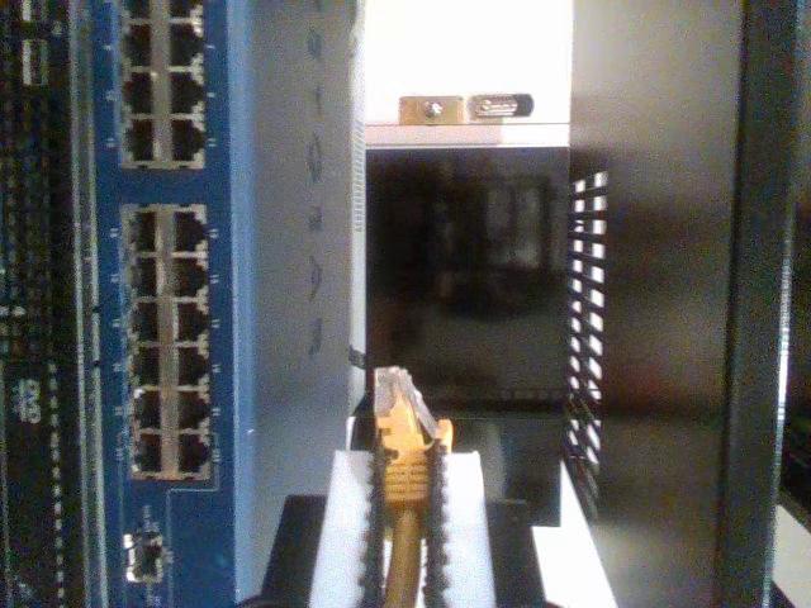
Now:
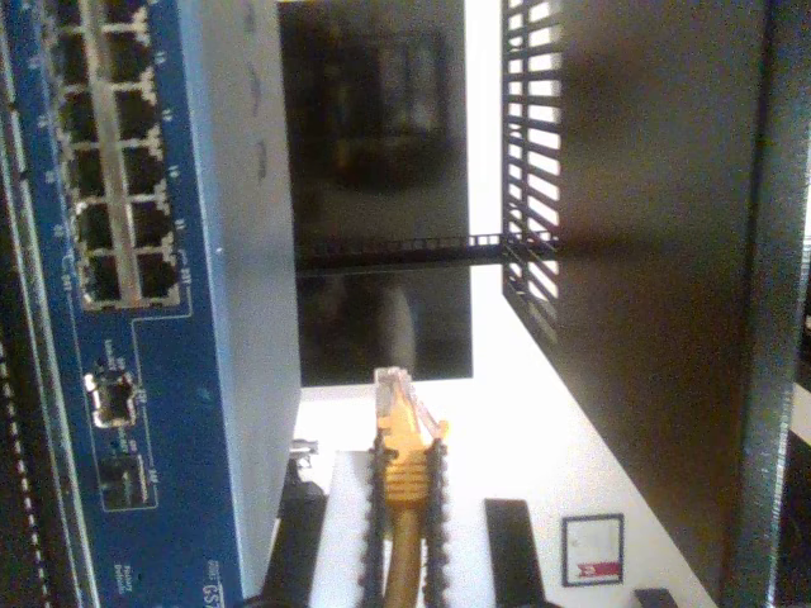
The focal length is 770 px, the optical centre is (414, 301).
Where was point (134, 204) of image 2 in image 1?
[182, 392]
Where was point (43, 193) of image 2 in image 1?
[110, 380]
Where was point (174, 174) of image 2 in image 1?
[215, 370]
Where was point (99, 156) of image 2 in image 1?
[158, 352]
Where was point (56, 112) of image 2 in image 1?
[128, 315]
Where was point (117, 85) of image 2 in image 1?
[178, 297]
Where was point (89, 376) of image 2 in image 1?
[128, 536]
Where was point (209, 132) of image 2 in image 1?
[251, 333]
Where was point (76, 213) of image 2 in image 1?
[134, 397]
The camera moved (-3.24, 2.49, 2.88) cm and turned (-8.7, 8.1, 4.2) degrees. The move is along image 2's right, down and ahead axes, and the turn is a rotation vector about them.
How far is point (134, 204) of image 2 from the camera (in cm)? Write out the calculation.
In image 1: (182, 392)
Lens distortion: small
With the camera's turn undone = (182, 392) rotated by (8.7, -8.1, -4.2) degrees = (63, 298)
Shift in y = 298 - 204 = 94 px
Pixels from centre = 298 - 301 = -3 px
Depth = (focal length * move down - pixels from centre * move ahead) / shift = (770 * 2.49 - (-3) * 2.88) / 94 = (1917.3 - (-8.64)) / 94 = 1925.94 / 94 = 20.5 cm
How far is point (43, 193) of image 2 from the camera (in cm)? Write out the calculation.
In image 1: (110, 380)
Lens distortion: small
With the camera's turn undone = (110, 380) rotated by (8.7, -8.1, -4.2) degrees = (-19, 292)
Shift in y = 292 - 193 = 99 px
Pixels from centre = 292 - 301 = -9 px
Depth = (focal length * move down - pixels from centre * move ahead) / shift = (770 * 2.49 - (-9) * 2.88) / 99 = (1917.3 - (-25.92)) / 99 = 1943.22 / 99 = 19.6 cm
